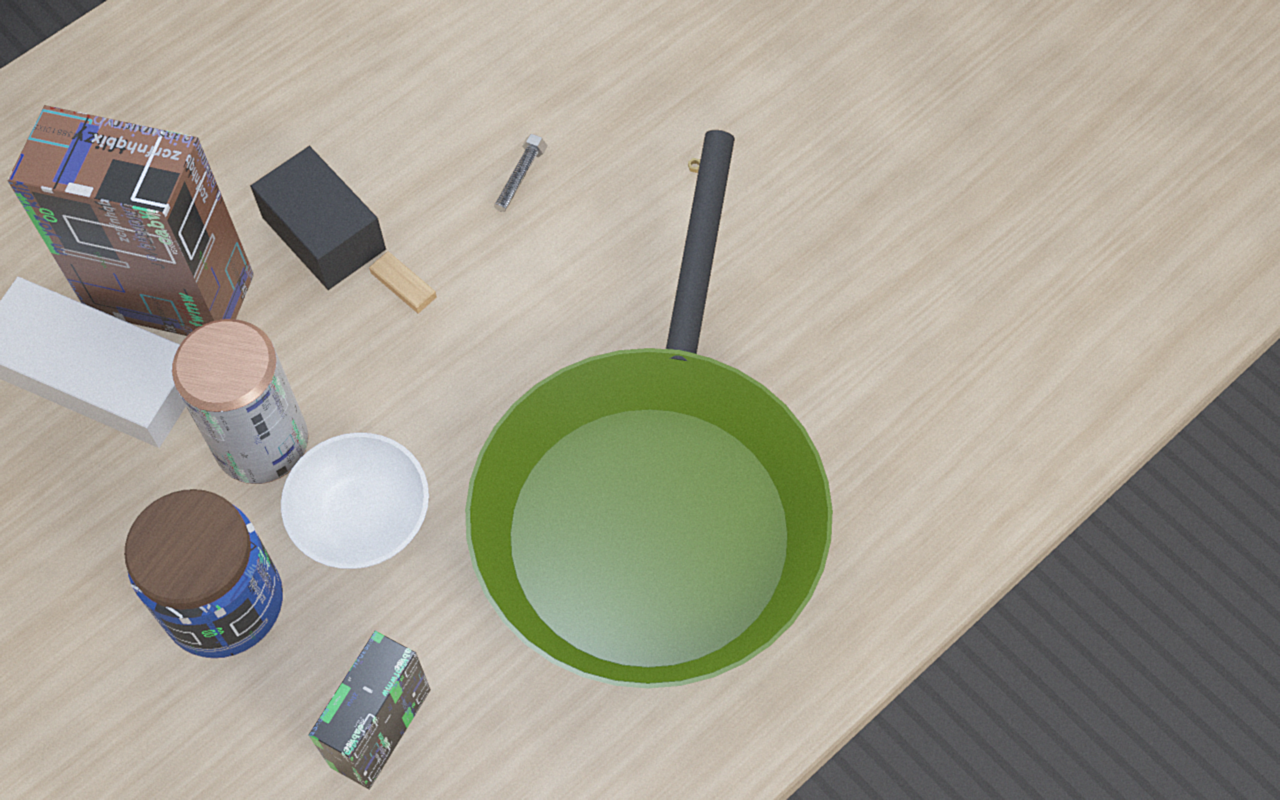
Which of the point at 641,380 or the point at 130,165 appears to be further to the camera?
the point at 641,380

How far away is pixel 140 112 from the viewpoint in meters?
1.322

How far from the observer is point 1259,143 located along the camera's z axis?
51.26 inches

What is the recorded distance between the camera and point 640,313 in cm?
124.1

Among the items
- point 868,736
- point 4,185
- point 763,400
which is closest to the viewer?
point 763,400

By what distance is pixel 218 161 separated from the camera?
1302mm

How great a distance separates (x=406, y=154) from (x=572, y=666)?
17.29 inches

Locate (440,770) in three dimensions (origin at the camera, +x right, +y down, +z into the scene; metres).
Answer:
(-0.127, 0.235, 1.094)

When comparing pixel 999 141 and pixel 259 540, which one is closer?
pixel 259 540

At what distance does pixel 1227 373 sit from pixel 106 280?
785 millimetres

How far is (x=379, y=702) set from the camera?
1032mm

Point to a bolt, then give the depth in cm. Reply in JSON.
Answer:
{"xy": [521, 169], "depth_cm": 128.2}

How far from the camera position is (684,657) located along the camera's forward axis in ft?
3.681

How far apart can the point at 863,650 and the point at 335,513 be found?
0.366 m

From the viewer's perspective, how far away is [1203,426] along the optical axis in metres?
2.178

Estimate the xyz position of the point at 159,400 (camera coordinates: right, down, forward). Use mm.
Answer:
(-327, 0, 1174)

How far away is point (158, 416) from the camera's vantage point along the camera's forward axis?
1.175 m

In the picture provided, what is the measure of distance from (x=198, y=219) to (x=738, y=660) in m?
0.454

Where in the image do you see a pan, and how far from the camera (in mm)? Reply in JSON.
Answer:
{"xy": [652, 499], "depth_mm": 1172}
